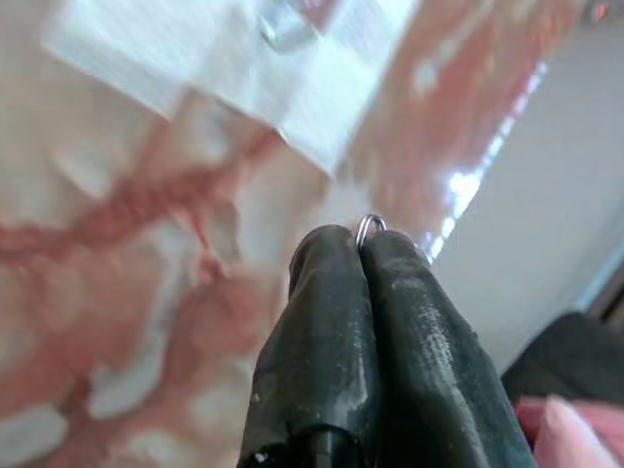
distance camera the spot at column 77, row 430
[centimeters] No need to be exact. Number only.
15
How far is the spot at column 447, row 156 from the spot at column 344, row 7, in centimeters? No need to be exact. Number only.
10
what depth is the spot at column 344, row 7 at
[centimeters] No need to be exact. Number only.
14
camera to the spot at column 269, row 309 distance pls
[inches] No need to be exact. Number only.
7
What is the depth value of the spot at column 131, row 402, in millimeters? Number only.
157
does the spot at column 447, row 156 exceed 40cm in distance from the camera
No.
